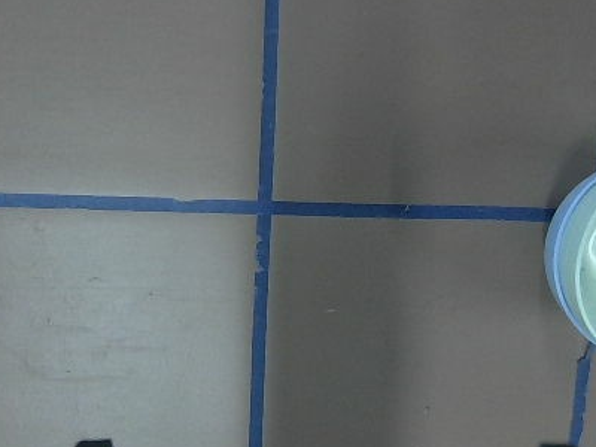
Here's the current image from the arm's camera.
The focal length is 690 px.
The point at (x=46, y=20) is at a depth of 45.7 cm.
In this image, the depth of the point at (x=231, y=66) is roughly 47.2 cm.
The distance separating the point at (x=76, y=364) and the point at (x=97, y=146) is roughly 15.8 cm.
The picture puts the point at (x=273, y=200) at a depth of 48.7 cm.
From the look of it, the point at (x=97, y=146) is 47.1 cm from the camera.
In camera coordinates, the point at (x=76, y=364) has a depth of 49.0 cm.
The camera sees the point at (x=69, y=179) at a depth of 47.2 cm.
